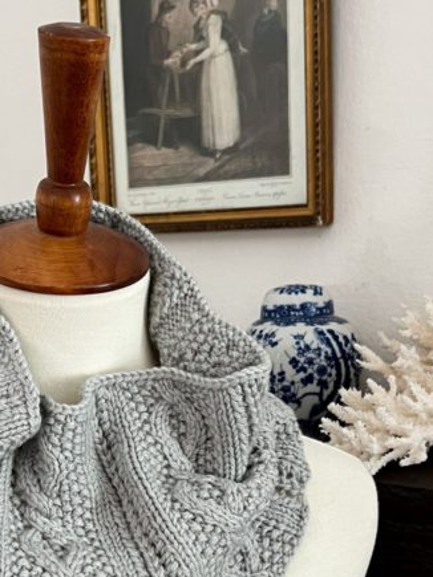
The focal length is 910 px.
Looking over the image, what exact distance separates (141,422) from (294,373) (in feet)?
0.89

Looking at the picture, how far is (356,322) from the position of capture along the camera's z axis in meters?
0.95

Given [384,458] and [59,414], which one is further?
[384,458]

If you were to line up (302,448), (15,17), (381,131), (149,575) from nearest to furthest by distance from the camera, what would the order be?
(149,575) < (302,448) < (381,131) < (15,17)

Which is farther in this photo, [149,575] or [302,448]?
[302,448]

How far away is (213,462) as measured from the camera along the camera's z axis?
1.95 ft

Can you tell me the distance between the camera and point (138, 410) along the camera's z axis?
0.58 metres

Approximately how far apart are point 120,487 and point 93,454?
3 cm

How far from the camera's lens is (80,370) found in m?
0.59

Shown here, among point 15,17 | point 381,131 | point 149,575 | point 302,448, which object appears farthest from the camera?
point 15,17

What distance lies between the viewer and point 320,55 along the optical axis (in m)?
0.95

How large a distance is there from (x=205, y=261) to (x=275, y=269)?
93 mm

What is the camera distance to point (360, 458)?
749mm

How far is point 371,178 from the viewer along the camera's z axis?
37.2 inches

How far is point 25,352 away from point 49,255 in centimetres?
6

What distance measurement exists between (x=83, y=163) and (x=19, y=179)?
689mm

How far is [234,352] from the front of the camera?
61cm

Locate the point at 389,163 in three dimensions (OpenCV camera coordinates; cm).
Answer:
(17, -12, 93)

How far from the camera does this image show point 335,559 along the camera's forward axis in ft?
1.96

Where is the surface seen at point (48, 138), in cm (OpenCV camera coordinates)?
(-10, -9, 56)

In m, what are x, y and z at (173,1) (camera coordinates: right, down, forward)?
(-0.05, -0.31, 1.06)

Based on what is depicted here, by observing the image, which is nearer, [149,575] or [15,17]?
[149,575]

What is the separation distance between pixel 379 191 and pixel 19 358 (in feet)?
1.63
